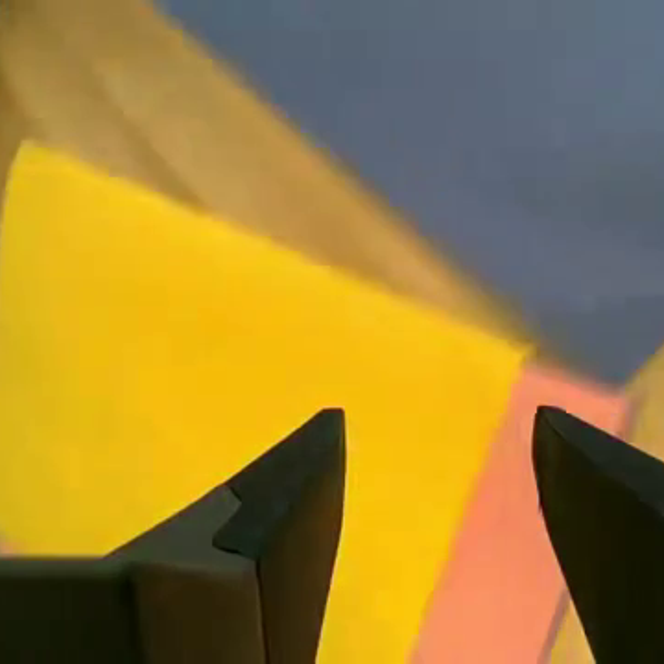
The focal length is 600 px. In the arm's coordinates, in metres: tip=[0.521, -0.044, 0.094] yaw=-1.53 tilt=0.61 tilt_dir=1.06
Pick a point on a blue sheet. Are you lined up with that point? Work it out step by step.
Blue sheet: at (596, 139)
Going straight down, the gripper lands at: (581, 376)
Offset right in the picture ≈ 0.004 m
Offset up in the picture ≈ 0.075 m
Picture right, in the arm's axes = (cos(yaw), sin(yaw)) = (cos(-1.53), sin(-1.53)) = (0.041, -0.999)
Picture up, in the arm's axes = (-sin(yaw), cos(yaw)) = (0.999, 0.041)
Move = offset right × picture right + offset up × picture up = 0.004 × (0.041, -0.999) + 0.075 × (0.999, 0.041) = (0.075, -0.001) m
Target = tip + move = (0.521, -0.044) + (0.075, -0.001) = (0.596, -0.045) m
Length of the move = √(0.075² + (-0.001)²) = 0.075 m
Lined up (within 0.02 m)? 0.075 ≥ 0.02, so no
